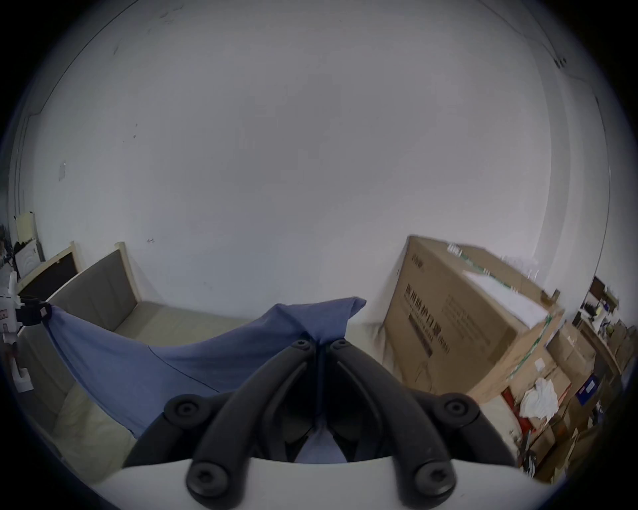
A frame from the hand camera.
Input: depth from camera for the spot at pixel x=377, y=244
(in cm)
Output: about 78.4 cm
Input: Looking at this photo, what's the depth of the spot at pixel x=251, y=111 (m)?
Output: about 0.541 m
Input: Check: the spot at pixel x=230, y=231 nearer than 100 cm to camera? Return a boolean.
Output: true
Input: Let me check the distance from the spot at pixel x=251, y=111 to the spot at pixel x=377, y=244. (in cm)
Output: about 74.3 cm
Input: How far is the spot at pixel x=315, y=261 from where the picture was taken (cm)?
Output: about 80.2 cm
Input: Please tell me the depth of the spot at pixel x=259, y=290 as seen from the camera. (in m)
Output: about 0.845 m
